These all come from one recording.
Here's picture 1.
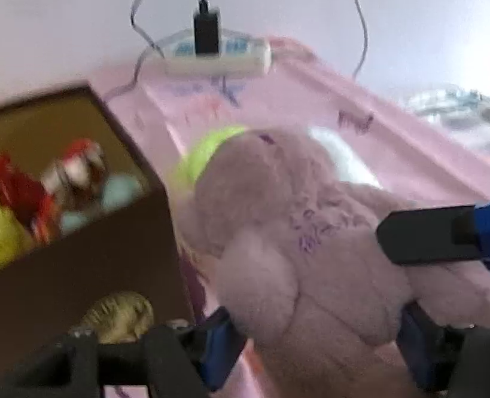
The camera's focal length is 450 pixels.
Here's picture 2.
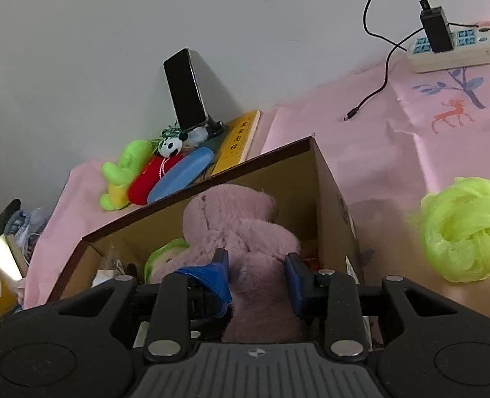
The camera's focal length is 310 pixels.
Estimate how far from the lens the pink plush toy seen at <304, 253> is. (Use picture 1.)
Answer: 13.2 cm
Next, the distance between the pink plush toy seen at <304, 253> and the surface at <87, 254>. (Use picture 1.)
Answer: 10.2 cm
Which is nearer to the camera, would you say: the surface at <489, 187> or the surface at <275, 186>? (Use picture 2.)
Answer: the surface at <489, 187>
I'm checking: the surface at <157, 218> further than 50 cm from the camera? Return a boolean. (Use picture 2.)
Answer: false
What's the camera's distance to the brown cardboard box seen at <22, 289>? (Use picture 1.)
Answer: 17.0 cm
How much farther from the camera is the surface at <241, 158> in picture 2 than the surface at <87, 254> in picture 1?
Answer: 32.3 cm
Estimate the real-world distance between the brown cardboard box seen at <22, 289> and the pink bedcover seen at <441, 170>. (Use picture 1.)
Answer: 37.7 cm
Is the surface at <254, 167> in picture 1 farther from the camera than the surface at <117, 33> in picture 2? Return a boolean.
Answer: false
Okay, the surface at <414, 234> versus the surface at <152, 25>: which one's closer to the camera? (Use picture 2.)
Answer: the surface at <414, 234>
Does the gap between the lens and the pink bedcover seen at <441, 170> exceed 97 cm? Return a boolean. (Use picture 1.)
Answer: false
